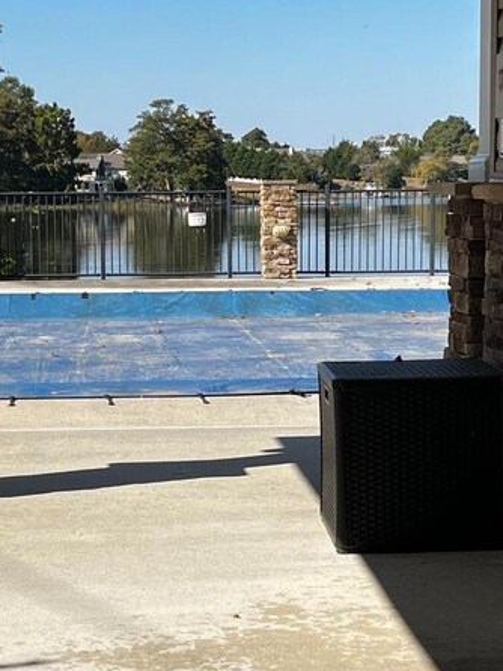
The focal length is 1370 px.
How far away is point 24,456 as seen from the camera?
291 inches

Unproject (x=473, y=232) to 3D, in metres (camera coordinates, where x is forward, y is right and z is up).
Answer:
(6.36, 1.02, 0.47)

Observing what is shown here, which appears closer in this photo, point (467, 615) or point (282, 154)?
point (467, 615)

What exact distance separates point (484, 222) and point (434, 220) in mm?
11860

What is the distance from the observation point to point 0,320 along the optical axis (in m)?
15.4

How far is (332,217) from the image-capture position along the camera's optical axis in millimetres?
20260

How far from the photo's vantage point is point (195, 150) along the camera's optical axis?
123 feet

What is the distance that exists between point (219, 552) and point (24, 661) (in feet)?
4.48

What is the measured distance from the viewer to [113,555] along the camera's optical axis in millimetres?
5416

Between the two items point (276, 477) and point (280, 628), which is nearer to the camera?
point (280, 628)

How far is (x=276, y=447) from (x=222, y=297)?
8.68m

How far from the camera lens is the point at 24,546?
18.2 ft

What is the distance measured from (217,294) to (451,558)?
10.9 meters

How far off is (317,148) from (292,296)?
2316cm

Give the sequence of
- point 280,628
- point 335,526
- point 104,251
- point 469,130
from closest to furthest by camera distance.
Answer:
point 280,628 → point 335,526 → point 104,251 → point 469,130

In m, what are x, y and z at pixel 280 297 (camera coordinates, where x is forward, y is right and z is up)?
(16.32, 0.35, 0.45)

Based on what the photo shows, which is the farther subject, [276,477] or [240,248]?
[240,248]

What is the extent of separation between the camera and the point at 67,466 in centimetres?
712

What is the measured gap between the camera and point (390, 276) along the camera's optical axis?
18.3 meters

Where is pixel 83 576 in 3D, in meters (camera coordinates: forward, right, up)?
(5.12, -0.63, -0.90)

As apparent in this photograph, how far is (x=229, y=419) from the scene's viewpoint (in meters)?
8.49

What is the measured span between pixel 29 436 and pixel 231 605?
3441mm

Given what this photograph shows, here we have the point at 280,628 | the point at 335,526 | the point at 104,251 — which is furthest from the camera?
the point at 104,251
